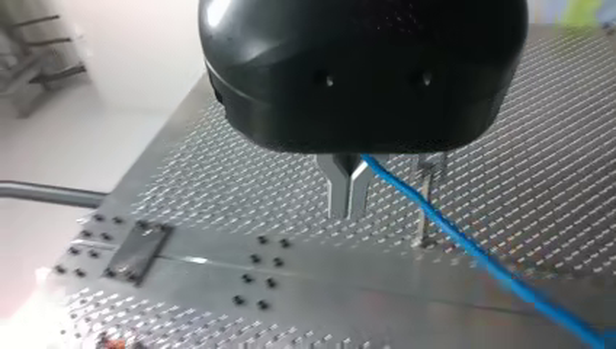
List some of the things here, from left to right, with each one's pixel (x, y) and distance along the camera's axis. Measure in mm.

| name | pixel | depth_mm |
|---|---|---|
| black metal tube | [69, 197] | 711 |
| black metal tube | [77, 69] | 2265 |
| metal bracket | [144, 240] | 580 |
| metal bracket | [432, 169] | 468 |

